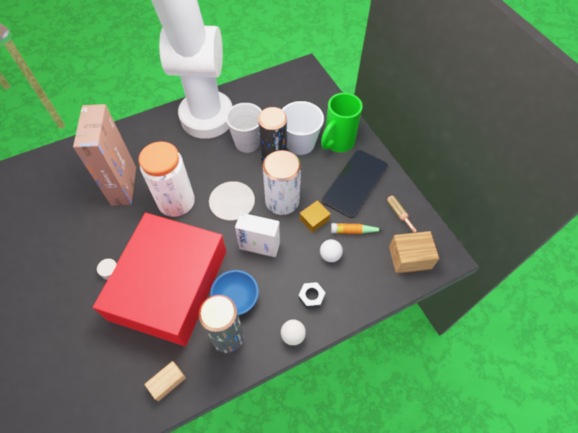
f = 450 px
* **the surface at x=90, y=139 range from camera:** 28 in
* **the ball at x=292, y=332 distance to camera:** 28 in
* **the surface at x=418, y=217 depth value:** 34 in
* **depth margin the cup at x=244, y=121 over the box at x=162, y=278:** 8 in
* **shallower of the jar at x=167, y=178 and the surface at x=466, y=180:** the jar at x=167, y=178
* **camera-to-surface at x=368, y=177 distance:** 35 in
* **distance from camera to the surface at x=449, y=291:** 50 in
